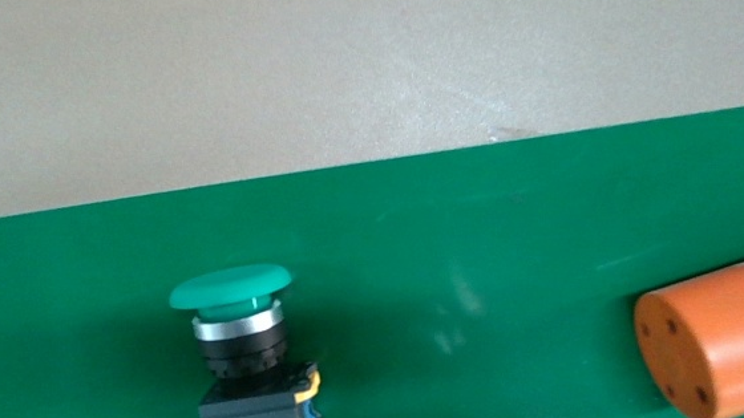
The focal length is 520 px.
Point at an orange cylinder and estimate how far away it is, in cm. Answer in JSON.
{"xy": [715, 331], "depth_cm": 14.7}
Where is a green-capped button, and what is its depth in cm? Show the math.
Position in the image: (233, 293)
Opposite edges: (173, 306), (290, 281)
Apparent span = √((290 − 173)² + (306 − 281)²) = 120 px
Actual span ≈ 3.9 cm
Distance from the camera = focal length × actual span / apparent span = 520 × 3.9 / 120 = 16.9 cm
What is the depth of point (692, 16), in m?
0.238
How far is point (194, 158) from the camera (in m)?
0.248
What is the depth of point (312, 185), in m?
0.175
